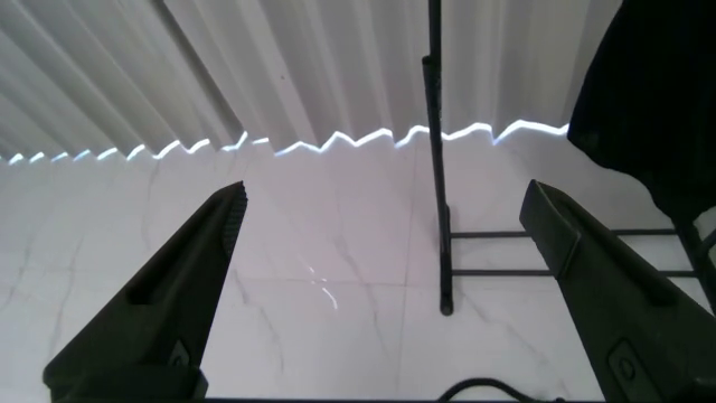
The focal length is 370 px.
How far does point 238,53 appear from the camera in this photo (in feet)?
4.305

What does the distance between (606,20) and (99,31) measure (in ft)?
5.814

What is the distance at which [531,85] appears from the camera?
131.8cm

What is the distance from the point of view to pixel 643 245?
3.625 feet

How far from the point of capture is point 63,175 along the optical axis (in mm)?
1895

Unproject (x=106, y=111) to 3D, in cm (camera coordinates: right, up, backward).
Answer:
(-118.9, 43.8, -167.5)

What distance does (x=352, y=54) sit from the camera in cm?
129.9

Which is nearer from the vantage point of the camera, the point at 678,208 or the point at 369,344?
the point at 678,208

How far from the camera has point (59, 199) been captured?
179.1cm

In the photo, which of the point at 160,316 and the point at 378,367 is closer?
the point at 160,316

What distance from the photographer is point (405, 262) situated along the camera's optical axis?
1236 mm

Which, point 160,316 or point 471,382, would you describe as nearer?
point 160,316

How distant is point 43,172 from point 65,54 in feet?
2.810

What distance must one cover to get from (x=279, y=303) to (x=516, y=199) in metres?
0.909

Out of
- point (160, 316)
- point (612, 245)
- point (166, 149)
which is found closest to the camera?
point (160, 316)

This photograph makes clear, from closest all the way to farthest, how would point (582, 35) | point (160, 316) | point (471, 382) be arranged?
point (160, 316) < point (471, 382) < point (582, 35)

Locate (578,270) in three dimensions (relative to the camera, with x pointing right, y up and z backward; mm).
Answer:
(107, -32, -174)

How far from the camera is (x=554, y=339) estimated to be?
1009mm

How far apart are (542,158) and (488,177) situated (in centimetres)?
21.4

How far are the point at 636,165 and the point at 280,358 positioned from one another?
43.34 inches

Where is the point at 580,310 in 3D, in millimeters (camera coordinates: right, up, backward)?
(106, -51, -173)

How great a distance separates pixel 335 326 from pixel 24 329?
1.256 meters

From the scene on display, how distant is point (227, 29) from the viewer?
4.059ft
